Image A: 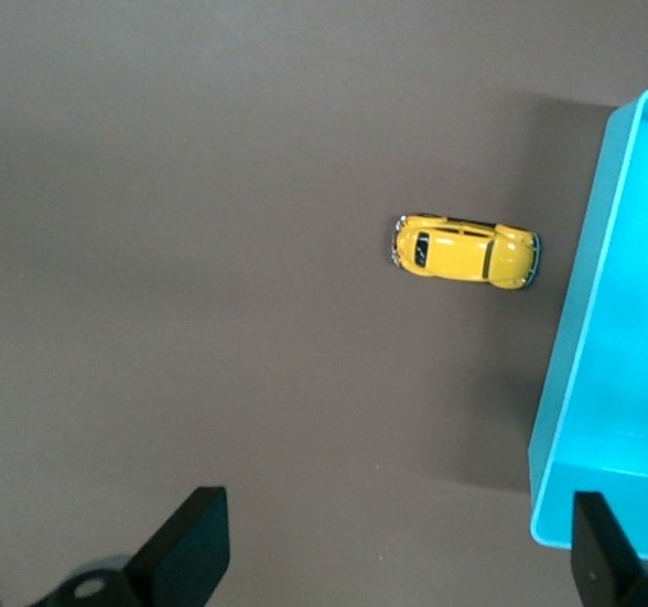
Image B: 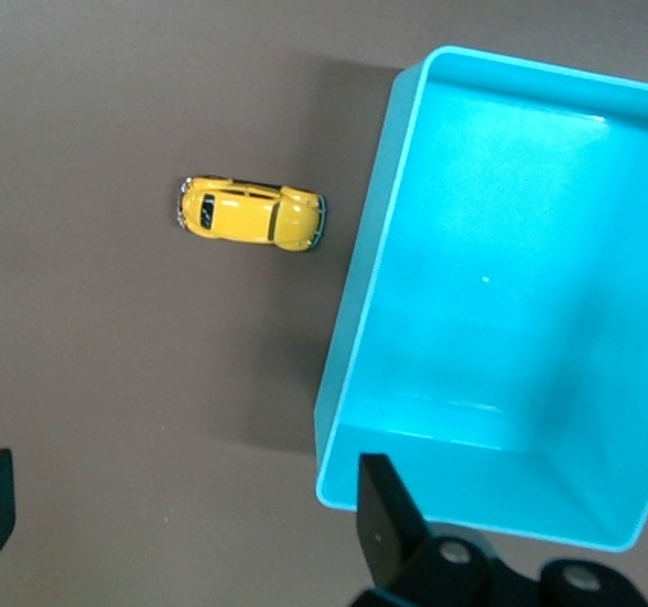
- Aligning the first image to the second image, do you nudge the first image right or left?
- Left
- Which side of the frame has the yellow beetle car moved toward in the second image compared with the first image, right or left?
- Left
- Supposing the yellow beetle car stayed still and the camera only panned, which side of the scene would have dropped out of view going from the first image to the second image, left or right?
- Left
